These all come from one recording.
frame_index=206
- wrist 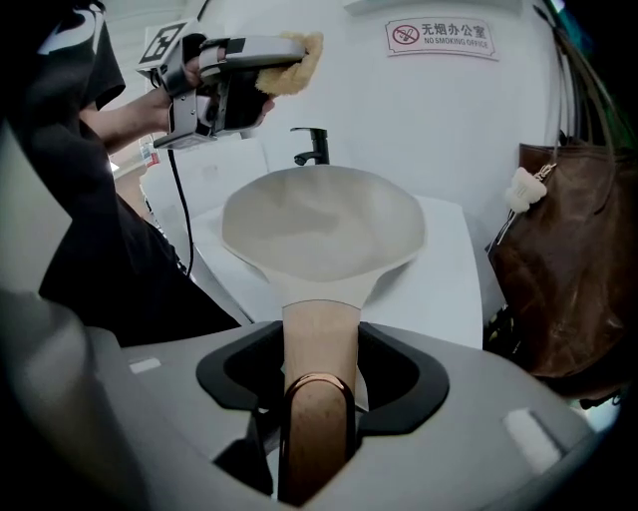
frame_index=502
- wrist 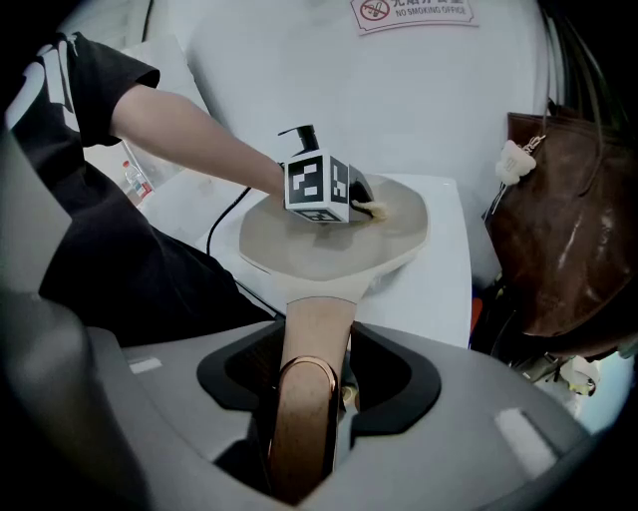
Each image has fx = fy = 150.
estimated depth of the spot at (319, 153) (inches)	6.0
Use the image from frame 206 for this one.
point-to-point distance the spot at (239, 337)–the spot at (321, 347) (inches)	1.9
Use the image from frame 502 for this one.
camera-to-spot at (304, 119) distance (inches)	14.7
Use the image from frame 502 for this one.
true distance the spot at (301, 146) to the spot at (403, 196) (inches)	15.3
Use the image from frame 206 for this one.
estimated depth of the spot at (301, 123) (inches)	16.4
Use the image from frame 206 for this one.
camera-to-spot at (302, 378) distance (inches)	2.9
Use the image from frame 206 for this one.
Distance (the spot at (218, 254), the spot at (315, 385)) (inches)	10.7
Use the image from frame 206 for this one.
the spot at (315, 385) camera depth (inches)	2.8
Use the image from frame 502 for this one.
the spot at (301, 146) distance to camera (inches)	17.7
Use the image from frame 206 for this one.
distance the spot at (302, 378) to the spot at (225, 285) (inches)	6.6
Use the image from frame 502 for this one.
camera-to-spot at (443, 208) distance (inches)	9.2
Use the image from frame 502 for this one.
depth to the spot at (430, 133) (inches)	9.7
